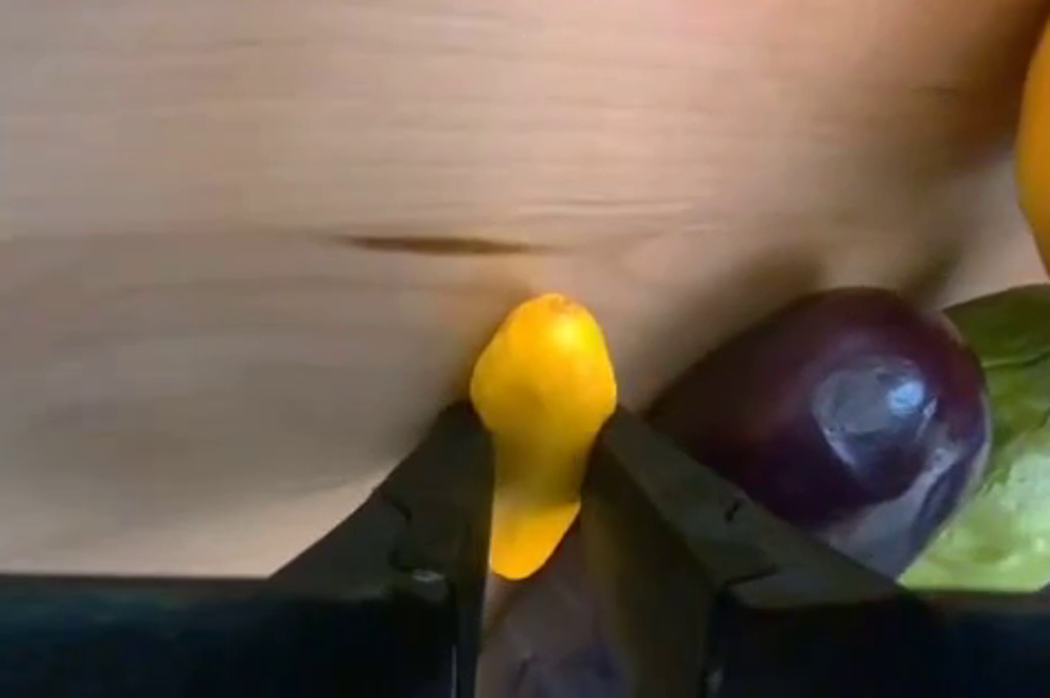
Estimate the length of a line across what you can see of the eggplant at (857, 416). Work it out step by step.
True span ≈ 4.0 cm
Edges: (741, 334), (967, 493)
Span in pixels = √((967 - 741)² + (493 - 334)²) = 276 px
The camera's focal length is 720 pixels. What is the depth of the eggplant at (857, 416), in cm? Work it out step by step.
Distance = focal length · true span / span in pixels = 720 · 4.0 / 276 = 10.4 cm
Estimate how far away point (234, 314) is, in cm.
8.1
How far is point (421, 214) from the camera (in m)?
0.081
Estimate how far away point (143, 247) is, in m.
0.071
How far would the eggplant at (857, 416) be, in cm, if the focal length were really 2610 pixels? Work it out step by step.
Distance = focal length · true span / span in pixels = 2610 · 4.0 / 276 = 37.8 cm
